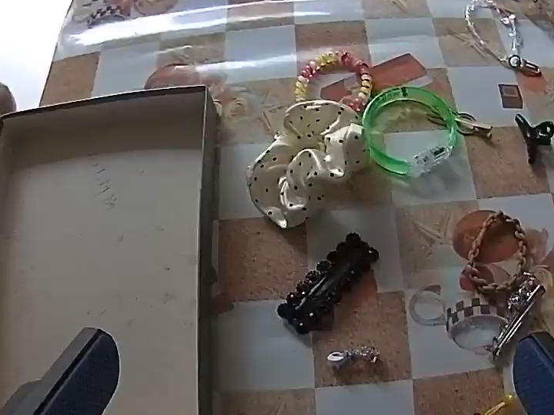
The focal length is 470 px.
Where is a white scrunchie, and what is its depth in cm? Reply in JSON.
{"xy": [318, 148], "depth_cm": 35.1}
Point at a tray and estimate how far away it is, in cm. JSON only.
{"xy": [93, 228], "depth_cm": 35.5}
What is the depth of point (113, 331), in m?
0.32
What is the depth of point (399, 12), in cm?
43.2
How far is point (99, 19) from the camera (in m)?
0.45
